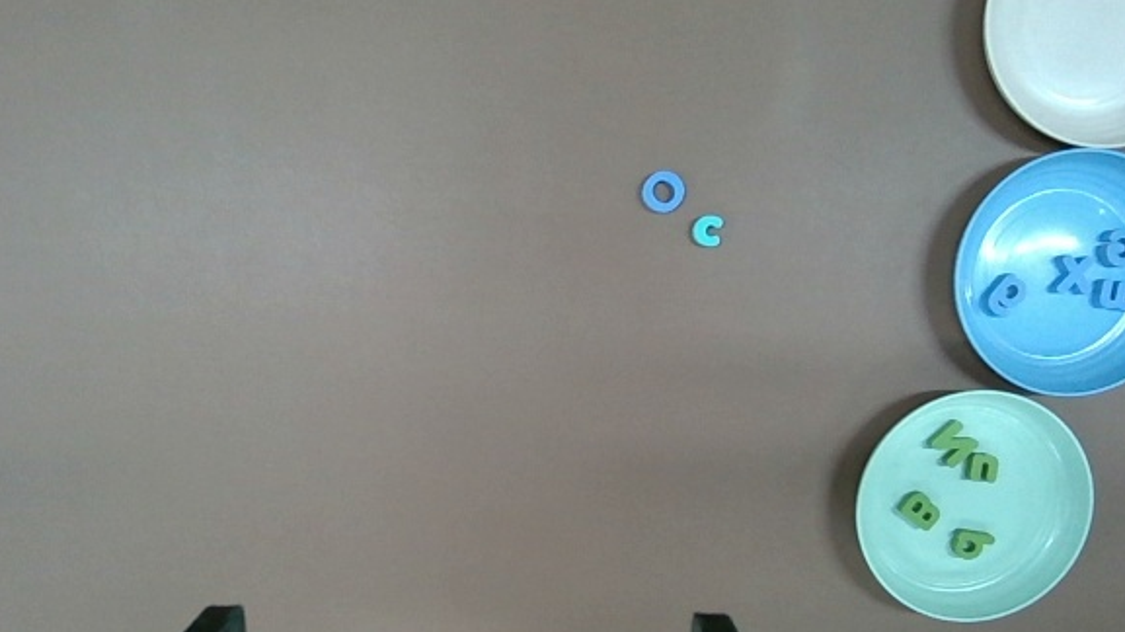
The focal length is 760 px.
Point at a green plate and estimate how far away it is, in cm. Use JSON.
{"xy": [1003, 476], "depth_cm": 63.8}
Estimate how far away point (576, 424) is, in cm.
63.7
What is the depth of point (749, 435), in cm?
63.9
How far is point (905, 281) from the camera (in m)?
0.626
